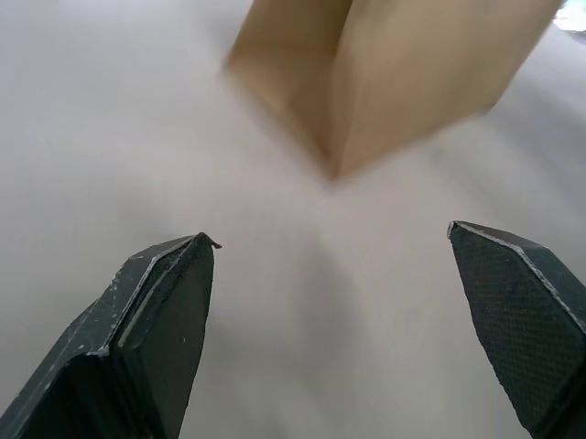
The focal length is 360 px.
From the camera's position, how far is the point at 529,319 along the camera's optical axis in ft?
0.217

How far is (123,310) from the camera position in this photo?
0.061 meters

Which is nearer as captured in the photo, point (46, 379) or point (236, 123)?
point (46, 379)

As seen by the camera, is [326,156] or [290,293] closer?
[290,293]

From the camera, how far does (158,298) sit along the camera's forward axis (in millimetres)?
65

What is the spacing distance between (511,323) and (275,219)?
3.86 inches

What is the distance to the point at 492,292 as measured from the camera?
7.9 cm

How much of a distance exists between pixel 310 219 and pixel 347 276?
30mm

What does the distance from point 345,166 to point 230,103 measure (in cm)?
6.9

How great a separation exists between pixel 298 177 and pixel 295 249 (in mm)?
42

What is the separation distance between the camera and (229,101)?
193 millimetres

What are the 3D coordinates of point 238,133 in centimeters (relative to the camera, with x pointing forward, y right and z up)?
(18.0, -2.8, 4.3)

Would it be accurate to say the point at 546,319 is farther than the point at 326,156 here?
No

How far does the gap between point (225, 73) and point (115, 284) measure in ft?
0.559

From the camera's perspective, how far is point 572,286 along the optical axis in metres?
0.062

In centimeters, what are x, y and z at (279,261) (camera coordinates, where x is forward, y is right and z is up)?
(14.0, -0.6, -1.6)

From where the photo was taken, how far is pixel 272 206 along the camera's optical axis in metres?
0.157

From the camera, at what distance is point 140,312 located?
61 millimetres

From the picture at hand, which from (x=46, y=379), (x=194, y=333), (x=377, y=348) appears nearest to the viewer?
(x=46, y=379)

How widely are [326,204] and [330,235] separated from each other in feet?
0.059

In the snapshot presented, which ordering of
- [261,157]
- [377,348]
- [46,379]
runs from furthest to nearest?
[261,157]
[377,348]
[46,379]

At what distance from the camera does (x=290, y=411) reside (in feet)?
0.350

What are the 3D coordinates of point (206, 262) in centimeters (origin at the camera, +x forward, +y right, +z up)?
(9.3, -2.3, -1.1)
